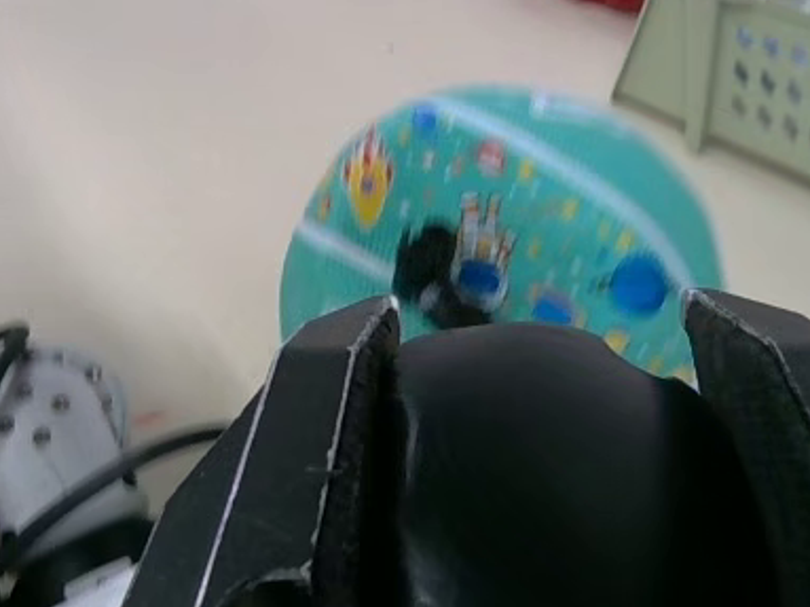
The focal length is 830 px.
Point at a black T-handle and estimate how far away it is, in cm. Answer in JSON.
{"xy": [557, 550], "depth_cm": 6.6}
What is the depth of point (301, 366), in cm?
7.1
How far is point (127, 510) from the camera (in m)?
0.267
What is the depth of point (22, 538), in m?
0.247
